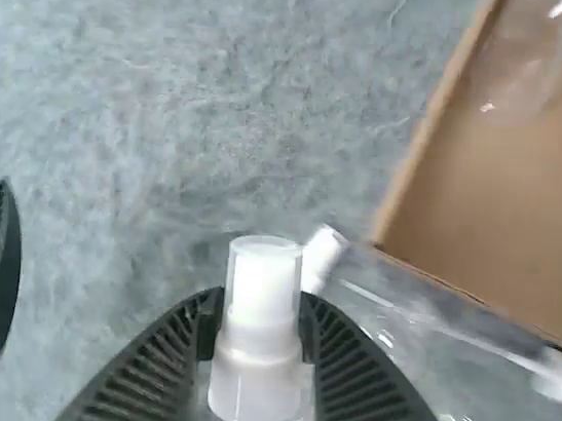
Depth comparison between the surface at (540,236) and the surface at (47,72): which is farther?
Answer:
surface at (47,72)
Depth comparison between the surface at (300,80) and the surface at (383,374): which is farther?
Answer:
surface at (300,80)
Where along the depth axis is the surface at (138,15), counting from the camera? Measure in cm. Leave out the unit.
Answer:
31.6
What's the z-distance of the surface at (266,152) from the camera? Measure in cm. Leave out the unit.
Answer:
28.4
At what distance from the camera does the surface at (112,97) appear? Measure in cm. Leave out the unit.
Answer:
30.7
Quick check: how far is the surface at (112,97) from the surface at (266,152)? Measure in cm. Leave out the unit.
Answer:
11.0
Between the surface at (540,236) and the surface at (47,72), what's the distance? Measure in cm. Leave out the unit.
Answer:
32.9
